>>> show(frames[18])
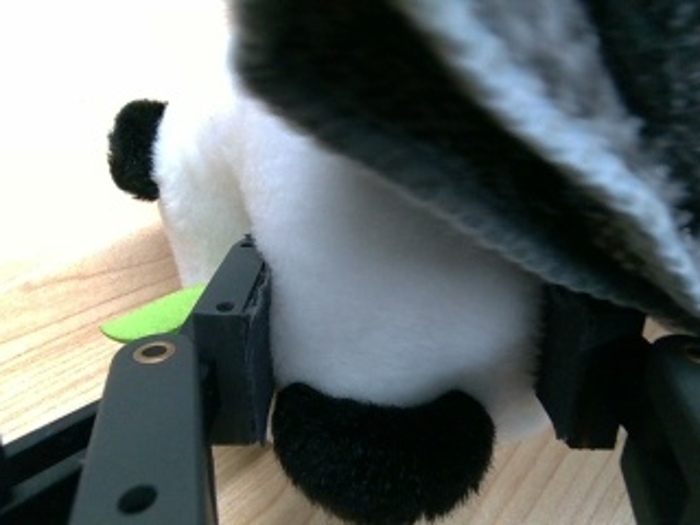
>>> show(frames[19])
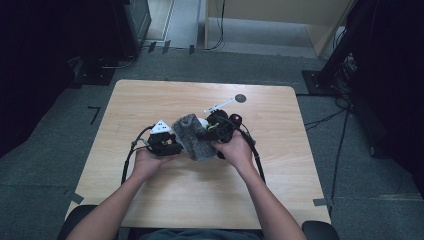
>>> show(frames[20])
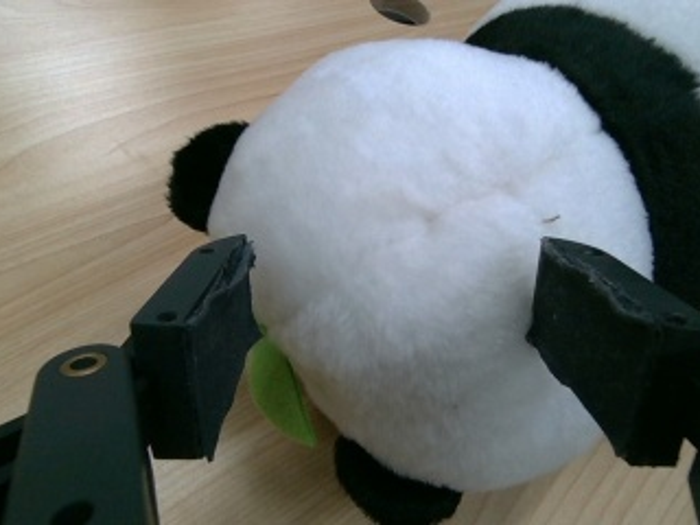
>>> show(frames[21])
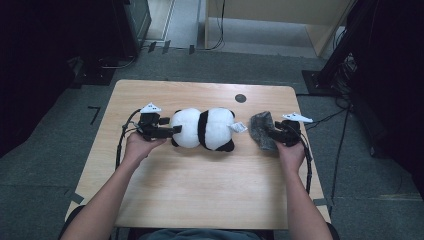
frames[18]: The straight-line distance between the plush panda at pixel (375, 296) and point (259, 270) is 0.9 inches.
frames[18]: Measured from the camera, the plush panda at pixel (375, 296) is 3.4 inches away.
